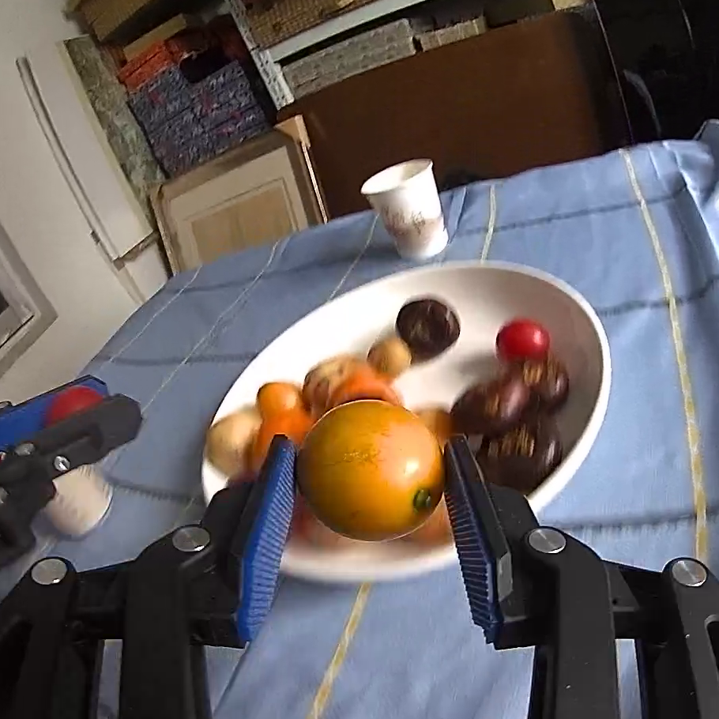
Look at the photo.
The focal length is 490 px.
Prompt: If the robot pushed the small red tomato at <524, 340> sideways toward the orange fruit at <370, 462>, would it push to the left or right, as seen by the camera? Answer in JSON.
Response: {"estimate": "left"}

Prompt: If the picture were reflected across its vertical centre line, is the small red tomato at <524, 340> then to the left or right of the white paper cup at <400, 194>? Answer in JSON.
Response: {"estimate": "left"}

Prompt: In a list sorted by decreasing x-coordinate, would an object exactly at the image centre come before or after the white bowl at <488, 295>? Answer in JSON.
Response: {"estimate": "after"}

Prompt: Does the orange fruit at <370, 462> miss out on being the less distant of it and the small red tomato at <524, 340> from the lens? Answer in JSON.
Response: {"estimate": "no"}

